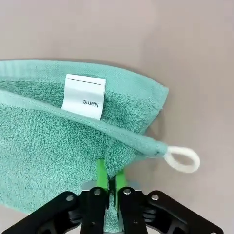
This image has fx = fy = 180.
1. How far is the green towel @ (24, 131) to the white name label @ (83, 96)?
6.2 cm.
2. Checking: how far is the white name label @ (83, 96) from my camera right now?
13.0 cm.
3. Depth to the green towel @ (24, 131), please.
13.7 cm.
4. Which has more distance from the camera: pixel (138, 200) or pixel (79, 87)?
Pixel (79, 87).
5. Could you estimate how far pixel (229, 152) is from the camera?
14.5 cm.
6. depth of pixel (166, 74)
12.5 cm.
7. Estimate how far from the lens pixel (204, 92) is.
12.8 cm.
